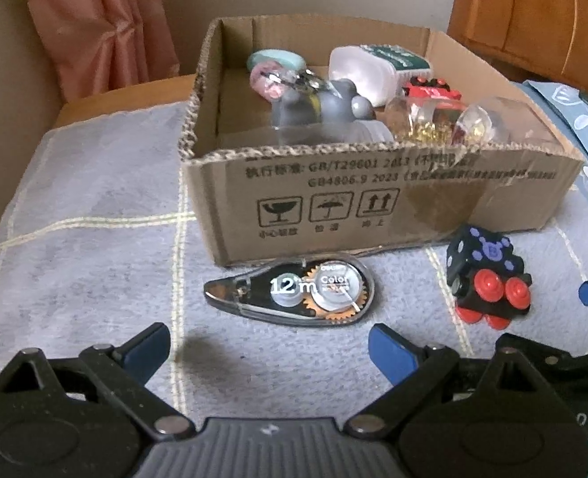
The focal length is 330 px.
Question: So how far away from us is the white bottle near (367, 70) in this picture (cm)?
Answer: approx. 24.9 cm

Question: Depth ordering question: the grey figurine near (318, 110) in front of the cardboard box near (362, 212) relative to the camera? Return a boolean.
Answer: false

Question: If I'm looking through this camera, how far away is the pink curtain near (95, 26) (cm)?
Answer: approx. 39.9 cm

Question: Find the distance between point (463, 378) and the camera. Report lengths in cm.
Answer: approx. 8.3 cm

Question: The white bottle near (367, 70) to the grey figurine near (318, 110), how far (cm)?
Answer: approx. 9.1 cm

